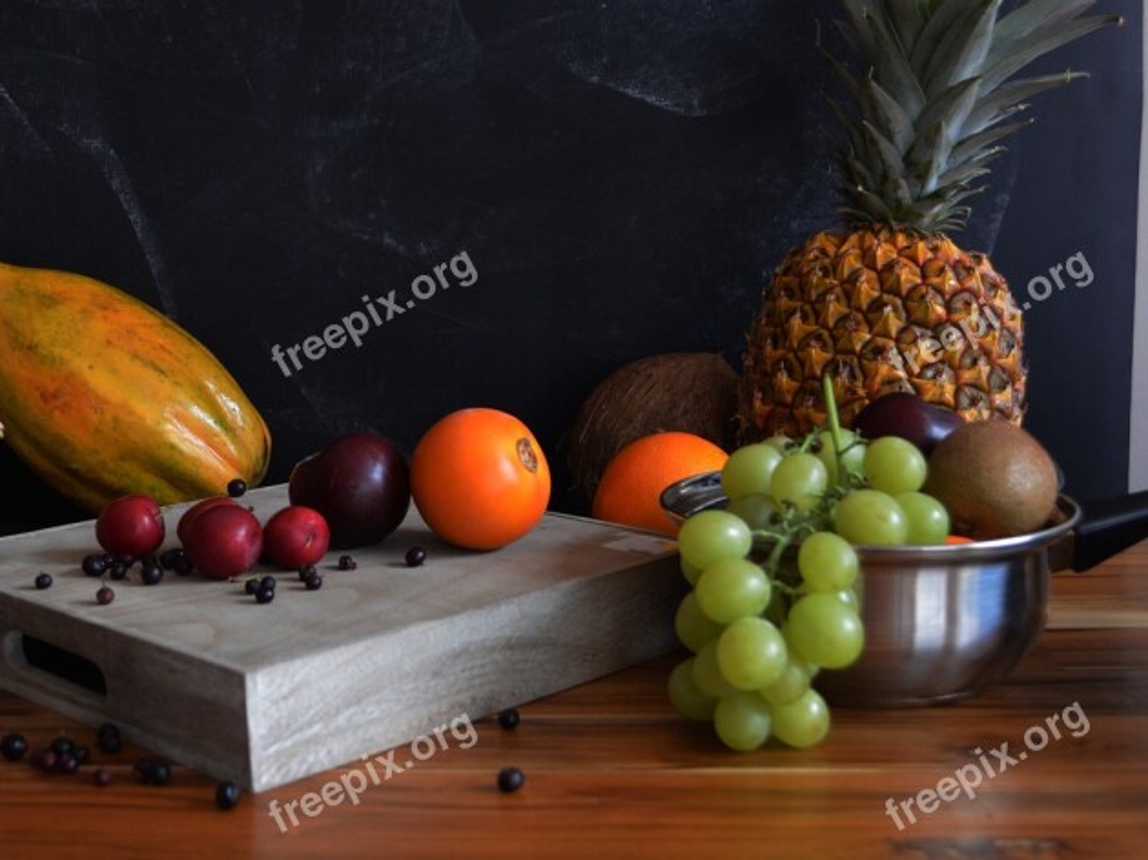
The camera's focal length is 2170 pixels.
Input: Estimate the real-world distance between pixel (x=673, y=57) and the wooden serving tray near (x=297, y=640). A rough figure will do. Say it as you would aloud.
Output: Two feet.
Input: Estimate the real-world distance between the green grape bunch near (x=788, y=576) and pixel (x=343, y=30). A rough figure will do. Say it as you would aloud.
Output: Two feet.
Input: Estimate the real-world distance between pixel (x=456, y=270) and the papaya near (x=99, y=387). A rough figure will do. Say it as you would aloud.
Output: One foot.
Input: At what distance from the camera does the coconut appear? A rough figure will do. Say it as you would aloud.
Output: Five feet.
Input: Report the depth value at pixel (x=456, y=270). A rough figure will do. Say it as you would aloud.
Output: Five feet.
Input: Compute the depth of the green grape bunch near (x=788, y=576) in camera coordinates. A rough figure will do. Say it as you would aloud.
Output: Three feet.
